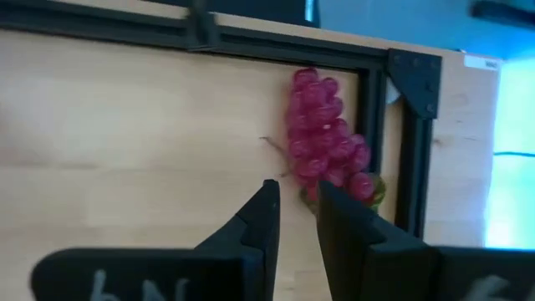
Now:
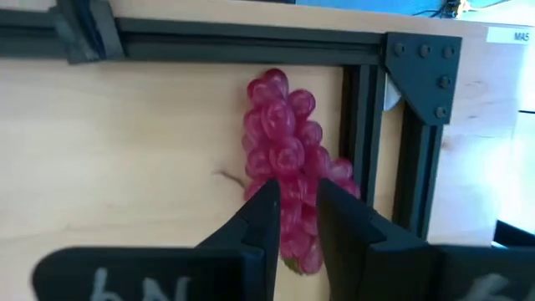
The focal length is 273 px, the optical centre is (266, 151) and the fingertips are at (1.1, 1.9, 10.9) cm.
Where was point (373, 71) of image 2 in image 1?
[378, 74]
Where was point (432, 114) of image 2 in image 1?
[424, 109]
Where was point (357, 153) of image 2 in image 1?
[368, 135]
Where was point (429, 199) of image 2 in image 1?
[425, 182]
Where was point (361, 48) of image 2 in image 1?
[370, 58]
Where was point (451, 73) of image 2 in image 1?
[436, 80]
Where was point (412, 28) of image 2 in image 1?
[406, 47]
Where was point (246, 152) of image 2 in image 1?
[285, 124]
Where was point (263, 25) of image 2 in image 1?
[306, 37]
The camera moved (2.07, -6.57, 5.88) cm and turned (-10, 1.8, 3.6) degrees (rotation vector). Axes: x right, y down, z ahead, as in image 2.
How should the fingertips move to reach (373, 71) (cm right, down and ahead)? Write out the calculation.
Same point in image 1: (378, 74)
Lens distortion: small
Without the rotation = (378, 74) rotated by (10, -1.8, -3.6) degrees = (369, 13)
Parallax in y = 13 - 71 = -58 px
Pixels from centre = 13 - 151 = -138 px
Depth = (focal length * move down - pixels from centre * move ahead) / parallax = (273 * (-6.57) - (-138) * 5.88) / (-58) = (-1793.61 - (-811.44)) / (-58) = -982.17 / (-58) = 16.9 cm
Right of the camera = (x - centre x) * depth / focal length = (373 - 266) * 16.9 / 273 = 6.6 cm
Down from the camera = (y - centre y) * depth / focal length = (71 - 151) * 16.9 / 273 = -5.0 cm
From the fingertips = (right, down, depth) - fingertips = (6.6, -5.0, 16.9) - (1.1, 1.9, 10.9) = (5.5, -6.9, 6.0) cm
Between the fingers? no
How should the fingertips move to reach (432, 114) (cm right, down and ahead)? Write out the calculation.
Same point in image 1: (424, 109)
Lens distortion: small
Without the rotation = (424, 109) rotated by (10, -1.8, -3.6) degrees = (415, 50)
Parallax in y = 50 - 114 = -64 px
Pixels from centre = 50 - 151 = -101 px
Depth = (focal length * move down - pixels from centre * move ahead) / parallax = (273 * (-6.57) - (-101) * 5.88) / (-64) = (-1793.61 - (-593.88)) / (-64) = -1199.73 / (-64) = 18.7 cm
Right of the camera ~ 11.5 cm
Down from the camera ~ -2.5 cm
From the fingertips = (right, down, depth) - fingertips = (11.5, -2.5, 18.7) - (1.1, 1.9, 10.9) = (10.4, -4.4, 7.8) cm
Between the fingers? no
